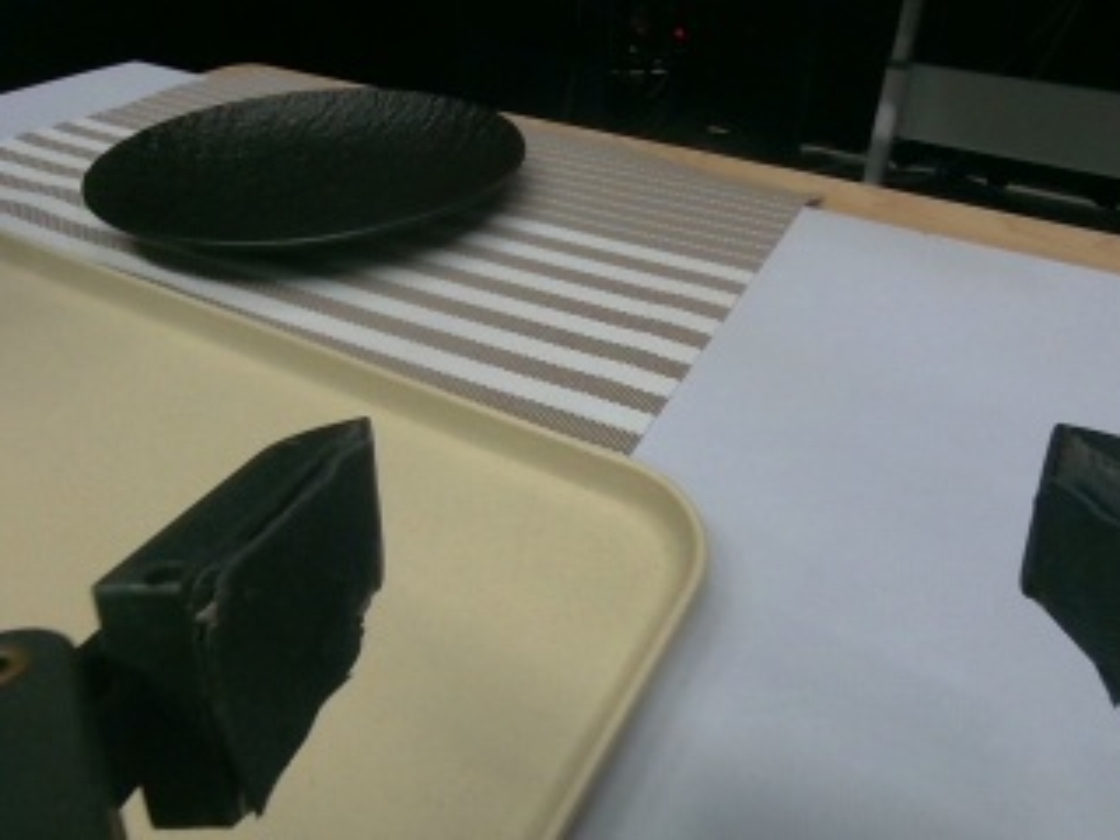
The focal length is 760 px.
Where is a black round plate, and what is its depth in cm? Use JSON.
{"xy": [309, 166], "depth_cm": 40.3}
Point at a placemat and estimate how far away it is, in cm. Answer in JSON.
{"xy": [547, 306], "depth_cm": 31.5}
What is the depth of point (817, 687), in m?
0.183
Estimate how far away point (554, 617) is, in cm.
19.4
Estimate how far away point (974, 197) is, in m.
1.861
